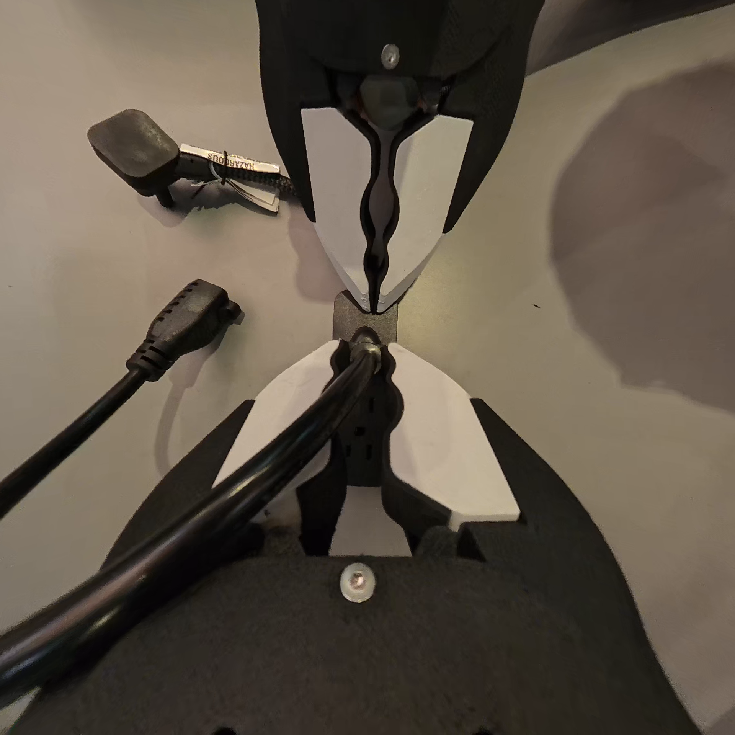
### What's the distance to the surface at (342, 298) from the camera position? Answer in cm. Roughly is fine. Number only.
19

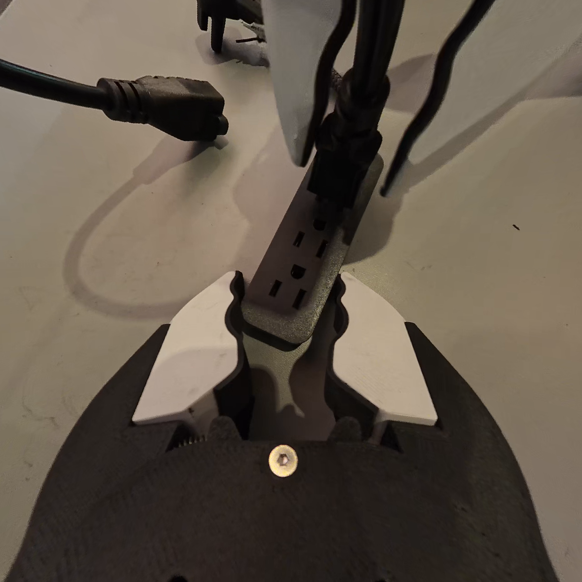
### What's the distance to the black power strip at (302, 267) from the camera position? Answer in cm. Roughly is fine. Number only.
12

